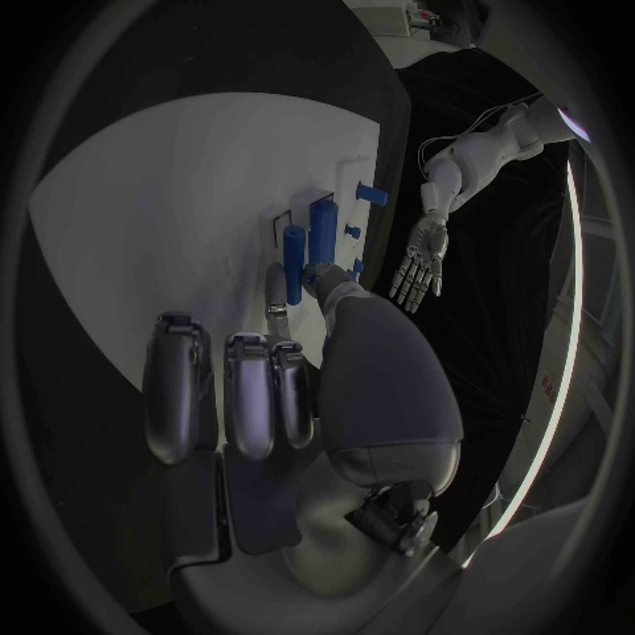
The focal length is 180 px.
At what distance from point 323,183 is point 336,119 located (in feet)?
0.193

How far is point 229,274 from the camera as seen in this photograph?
108 mm

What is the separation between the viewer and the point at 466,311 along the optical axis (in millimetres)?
674

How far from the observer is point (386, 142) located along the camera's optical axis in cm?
29.7

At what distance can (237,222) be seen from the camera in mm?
100

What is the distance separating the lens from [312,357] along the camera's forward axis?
0.313m

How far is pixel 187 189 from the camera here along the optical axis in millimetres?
66

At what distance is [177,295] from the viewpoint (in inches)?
3.18

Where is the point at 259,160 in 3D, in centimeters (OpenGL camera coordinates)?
(-3.4, 8.0, -9.5)

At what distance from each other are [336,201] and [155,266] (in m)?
0.183

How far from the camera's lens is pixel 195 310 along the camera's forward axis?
0.094m

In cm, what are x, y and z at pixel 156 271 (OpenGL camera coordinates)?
(-7.7, 1.7, -6.7)

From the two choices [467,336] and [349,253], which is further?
[467,336]

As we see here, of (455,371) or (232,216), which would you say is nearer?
(232,216)

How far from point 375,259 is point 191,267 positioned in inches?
22.24

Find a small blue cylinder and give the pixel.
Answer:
(293, 255)

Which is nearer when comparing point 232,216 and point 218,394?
point 232,216

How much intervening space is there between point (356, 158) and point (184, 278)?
9.15 inches
